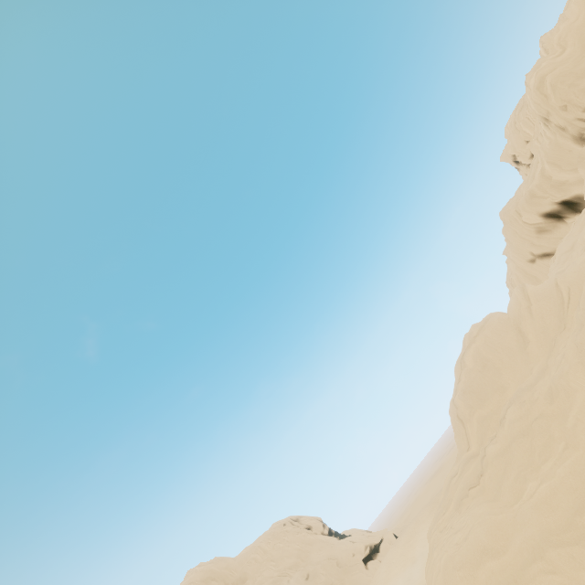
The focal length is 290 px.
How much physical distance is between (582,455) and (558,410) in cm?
196

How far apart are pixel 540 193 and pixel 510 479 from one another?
947 inches

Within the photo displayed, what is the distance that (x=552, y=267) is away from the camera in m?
21.7

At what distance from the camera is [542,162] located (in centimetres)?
2575

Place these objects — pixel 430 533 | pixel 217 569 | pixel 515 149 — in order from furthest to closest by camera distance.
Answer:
pixel 217 569 → pixel 515 149 → pixel 430 533

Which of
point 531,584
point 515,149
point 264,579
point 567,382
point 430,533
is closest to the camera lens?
point 531,584

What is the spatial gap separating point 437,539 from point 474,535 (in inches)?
160

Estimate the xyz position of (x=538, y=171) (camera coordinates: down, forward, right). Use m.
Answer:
(-10.72, 25.89, 21.80)

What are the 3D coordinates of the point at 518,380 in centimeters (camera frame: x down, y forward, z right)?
(477, 1583, 1224)

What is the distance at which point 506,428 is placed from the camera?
14484 mm

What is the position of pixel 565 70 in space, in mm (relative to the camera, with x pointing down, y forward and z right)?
(-16080, 21219, 19793)

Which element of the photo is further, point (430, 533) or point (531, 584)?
point (430, 533)

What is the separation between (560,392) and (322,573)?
5869cm

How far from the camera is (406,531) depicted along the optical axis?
4906 centimetres

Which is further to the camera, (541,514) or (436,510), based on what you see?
(436,510)

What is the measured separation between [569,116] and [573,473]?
77.8 feet

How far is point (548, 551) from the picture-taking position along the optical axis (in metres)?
10.1

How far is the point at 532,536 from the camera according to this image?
10758mm

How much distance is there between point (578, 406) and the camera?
1199 cm

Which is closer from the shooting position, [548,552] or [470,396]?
[548,552]

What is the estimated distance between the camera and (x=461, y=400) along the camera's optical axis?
58.3 feet

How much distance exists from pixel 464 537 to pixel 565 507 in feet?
14.0

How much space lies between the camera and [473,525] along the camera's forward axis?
12805 millimetres
